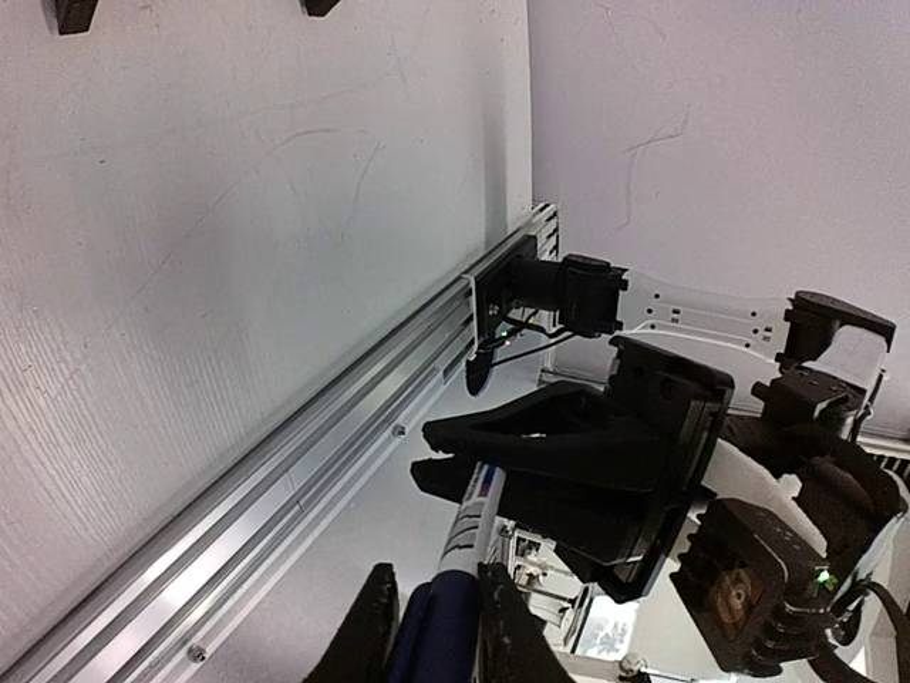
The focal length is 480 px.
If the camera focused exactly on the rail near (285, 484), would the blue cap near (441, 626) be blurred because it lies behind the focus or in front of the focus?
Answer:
in front of the focus
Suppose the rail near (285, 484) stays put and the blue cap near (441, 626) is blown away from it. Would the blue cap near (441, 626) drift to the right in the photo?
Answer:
yes
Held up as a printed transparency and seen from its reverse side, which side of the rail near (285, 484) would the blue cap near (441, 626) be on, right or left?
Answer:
left
